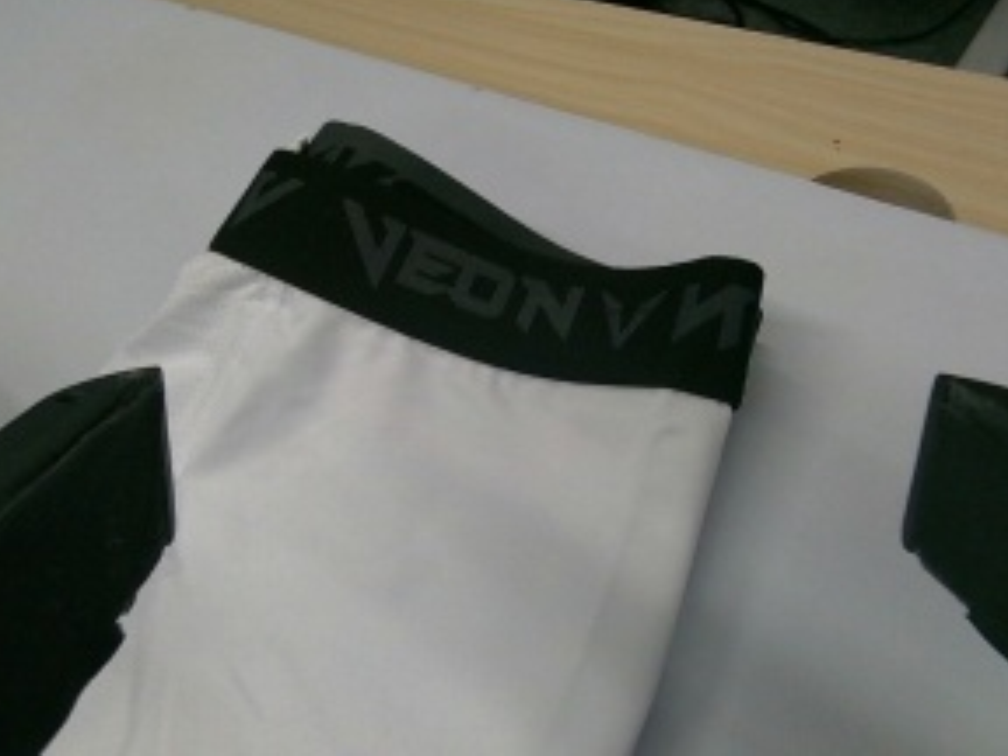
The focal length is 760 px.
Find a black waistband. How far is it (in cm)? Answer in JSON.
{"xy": [355, 222], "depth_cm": 20.6}
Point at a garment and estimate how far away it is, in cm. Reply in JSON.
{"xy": [453, 393], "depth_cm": 19.6}
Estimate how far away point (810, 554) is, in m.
0.17
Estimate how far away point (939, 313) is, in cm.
19.7
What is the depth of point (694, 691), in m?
0.16
